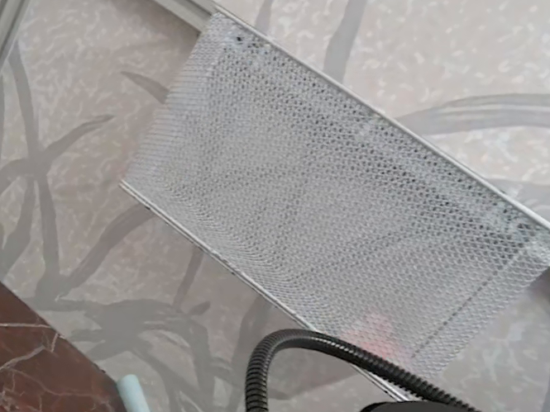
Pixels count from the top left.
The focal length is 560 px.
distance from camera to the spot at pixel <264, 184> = 63.3 cm
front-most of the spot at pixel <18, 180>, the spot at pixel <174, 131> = the spot at pixel <174, 131>
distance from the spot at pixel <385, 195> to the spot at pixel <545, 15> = 19.3 cm
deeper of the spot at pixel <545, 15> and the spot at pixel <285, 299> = the spot at pixel <545, 15>
